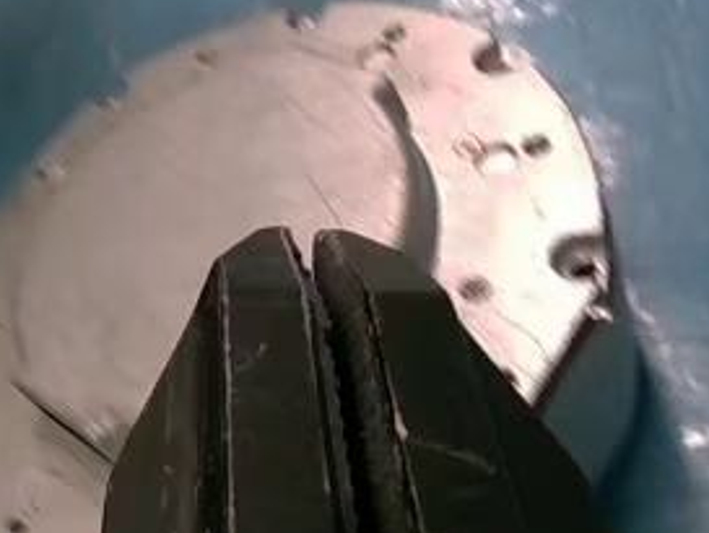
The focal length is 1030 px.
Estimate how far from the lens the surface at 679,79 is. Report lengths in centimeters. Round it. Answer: Its depth is about 19 centimeters.
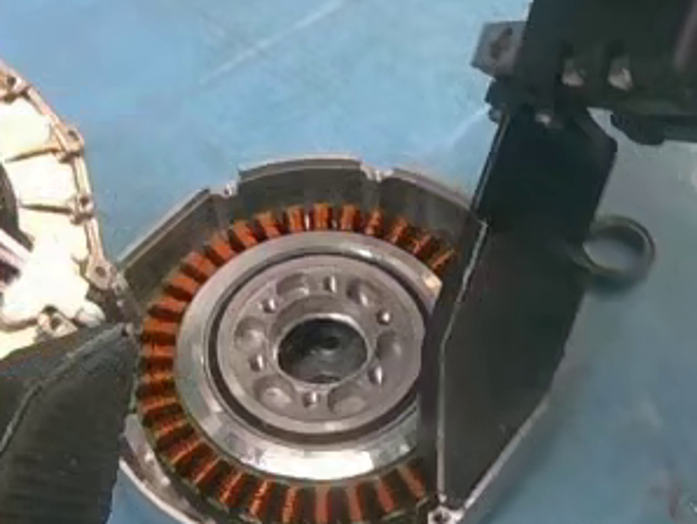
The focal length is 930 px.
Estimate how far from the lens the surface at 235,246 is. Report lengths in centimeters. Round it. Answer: Its depth is about 20 centimeters.
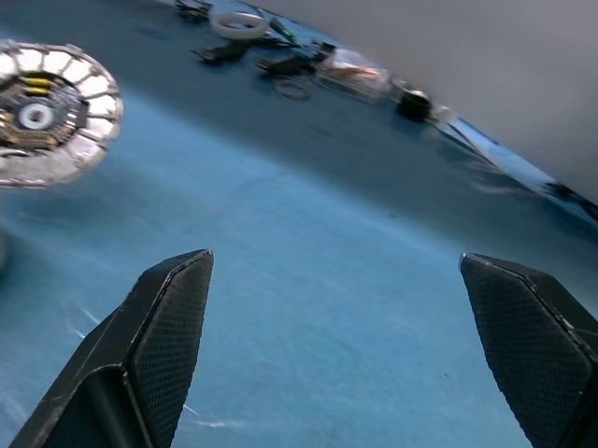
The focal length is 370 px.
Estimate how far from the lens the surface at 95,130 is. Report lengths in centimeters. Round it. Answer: Its depth is about 20 centimeters.
